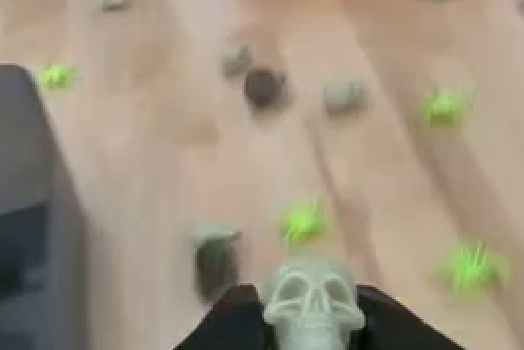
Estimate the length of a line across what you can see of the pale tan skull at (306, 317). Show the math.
True size ~ 1.5 cm
Edges: (263, 313), (364, 323)
Size in the image = sqrt((364 - 263)**2 + (323 - 313)**2) = 101 px
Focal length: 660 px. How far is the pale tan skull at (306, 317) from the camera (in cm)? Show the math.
Distance = focal length * true size / size in the image = 660 * 1.5 / 101 = 9.8 cm
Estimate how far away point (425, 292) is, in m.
0.274
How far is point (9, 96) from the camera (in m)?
0.307
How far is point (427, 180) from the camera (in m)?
0.314
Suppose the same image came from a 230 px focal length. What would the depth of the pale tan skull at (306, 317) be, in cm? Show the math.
Distance = focal length * true size / size in the image = 230 * 1.5 / 101 = 3.4 cm
